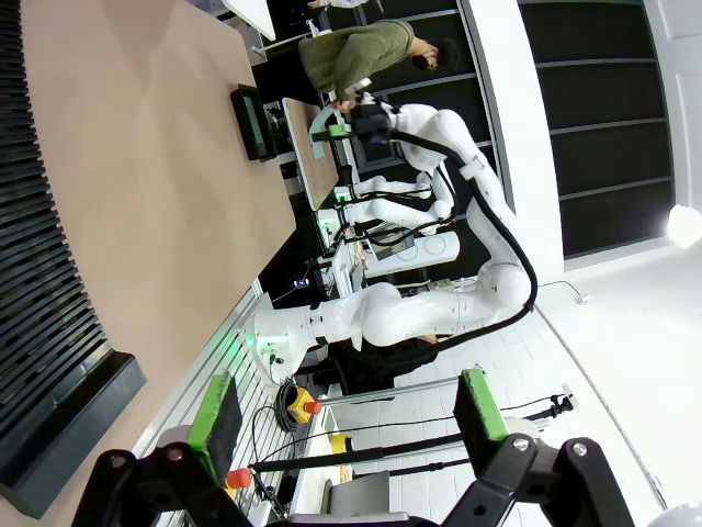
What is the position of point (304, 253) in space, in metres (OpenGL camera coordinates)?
(-0.241, 0.087, -2.089)

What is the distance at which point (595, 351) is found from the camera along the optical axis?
3.36 meters

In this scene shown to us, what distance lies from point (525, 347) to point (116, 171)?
4151 mm

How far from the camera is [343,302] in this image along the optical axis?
1.03 meters

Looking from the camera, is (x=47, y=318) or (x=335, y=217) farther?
(x=335, y=217)

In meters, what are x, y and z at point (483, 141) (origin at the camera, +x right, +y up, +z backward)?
(1.637, 1.579, -4.537)

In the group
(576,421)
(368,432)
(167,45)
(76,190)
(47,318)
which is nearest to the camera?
(47,318)

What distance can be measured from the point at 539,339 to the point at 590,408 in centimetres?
118.8

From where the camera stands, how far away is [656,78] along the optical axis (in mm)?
3883

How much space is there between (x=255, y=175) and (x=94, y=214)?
0.54 metres

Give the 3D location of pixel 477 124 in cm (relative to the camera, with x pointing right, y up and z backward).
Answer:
(155.6, 176.5, -446.4)

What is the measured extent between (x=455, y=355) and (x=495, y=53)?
11.456 feet

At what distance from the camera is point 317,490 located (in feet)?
3.47

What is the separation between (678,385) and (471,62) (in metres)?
4.12

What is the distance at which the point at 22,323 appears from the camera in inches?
8.72

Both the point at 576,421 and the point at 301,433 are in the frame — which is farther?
the point at 576,421

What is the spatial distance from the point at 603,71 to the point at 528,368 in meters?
3.90

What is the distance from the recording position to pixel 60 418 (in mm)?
225

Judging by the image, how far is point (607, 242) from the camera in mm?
4835

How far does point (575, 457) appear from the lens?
90 mm

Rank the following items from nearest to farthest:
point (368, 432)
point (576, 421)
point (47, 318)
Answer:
1. point (47, 318)
2. point (576, 421)
3. point (368, 432)

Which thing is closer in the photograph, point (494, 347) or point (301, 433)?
point (301, 433)

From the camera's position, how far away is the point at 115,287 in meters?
0.37
